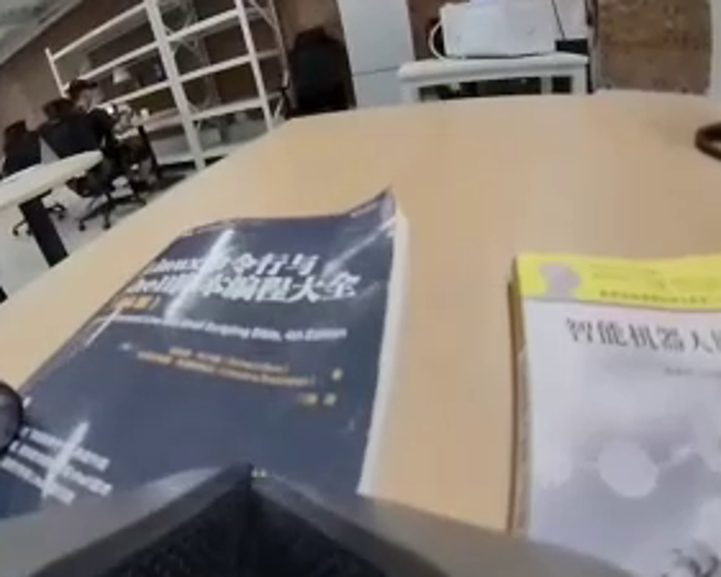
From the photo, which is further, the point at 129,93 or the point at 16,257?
the point at 129,93

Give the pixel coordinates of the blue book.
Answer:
(224, 316)

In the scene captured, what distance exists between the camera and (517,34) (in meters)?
1.507

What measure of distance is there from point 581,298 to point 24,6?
6781 mm

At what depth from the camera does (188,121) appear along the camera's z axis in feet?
11.454

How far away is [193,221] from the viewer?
1.364ft

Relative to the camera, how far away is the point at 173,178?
3.844 metres

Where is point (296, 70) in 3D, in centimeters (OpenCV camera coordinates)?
(-52.4, -208.6, 336.0)

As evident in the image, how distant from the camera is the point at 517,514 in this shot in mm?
128

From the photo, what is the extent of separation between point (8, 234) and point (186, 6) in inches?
133.28

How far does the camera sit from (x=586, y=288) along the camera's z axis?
0.205 m

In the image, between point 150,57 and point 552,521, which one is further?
point 150,57

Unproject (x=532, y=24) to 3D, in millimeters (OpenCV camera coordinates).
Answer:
(796, -1101, 1484)

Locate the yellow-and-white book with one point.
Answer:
[717,421]

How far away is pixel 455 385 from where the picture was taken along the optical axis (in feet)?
0.626

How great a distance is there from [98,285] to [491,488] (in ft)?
1.155

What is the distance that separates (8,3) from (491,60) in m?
5.856

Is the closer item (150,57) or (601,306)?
(601,306)

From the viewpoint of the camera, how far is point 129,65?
139.48 inches
